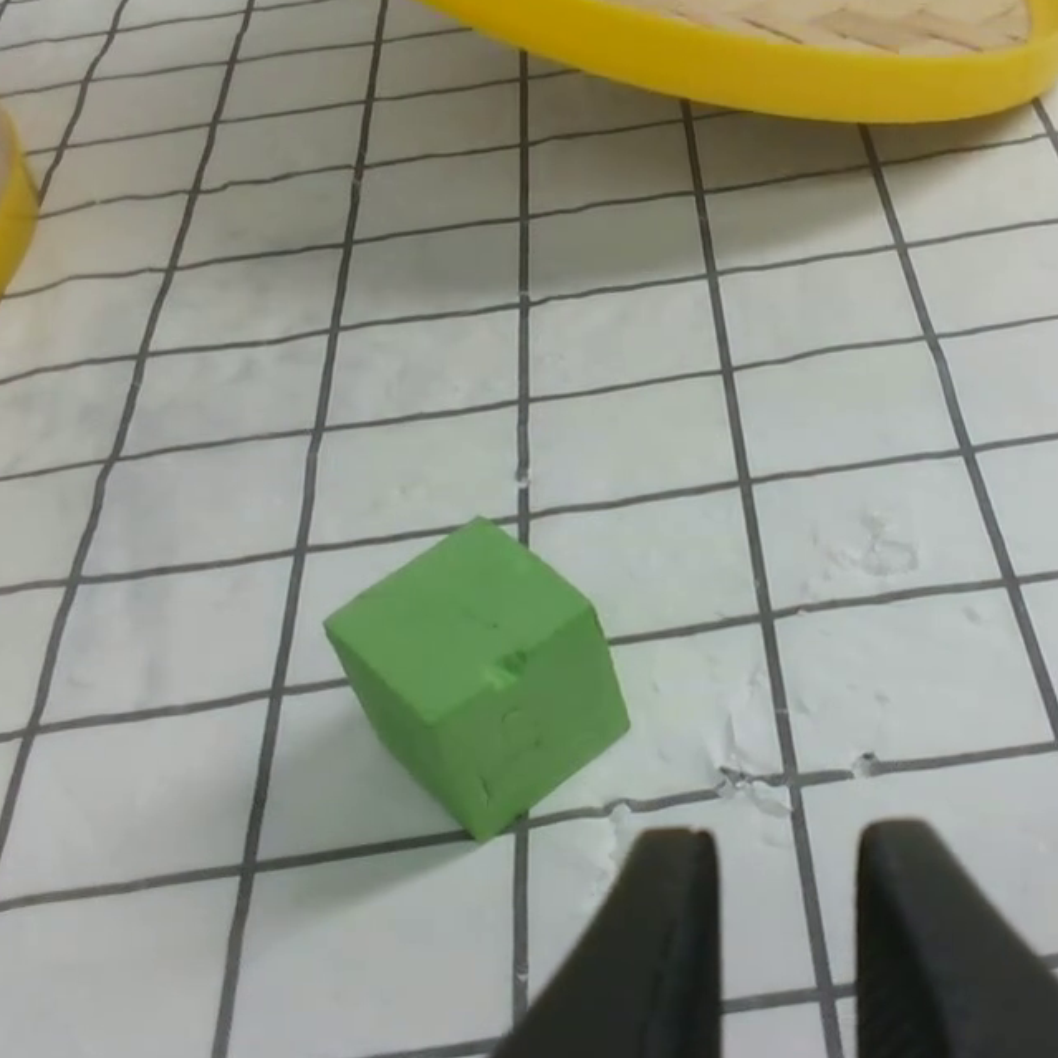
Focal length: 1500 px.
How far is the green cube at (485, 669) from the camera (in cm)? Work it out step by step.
True span ≈ 4.8 cm
Opposite edges: (404, 565), (568, 777)
Span in pixels = √((568 − 404)² + (777 − 565)²) = 268 px
Depth = focal length × true span / span in pixels = 1500 × 4.8 / 268 = 26.9 cm
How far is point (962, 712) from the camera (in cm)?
27.4
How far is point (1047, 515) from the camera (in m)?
0.308
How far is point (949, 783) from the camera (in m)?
0.263
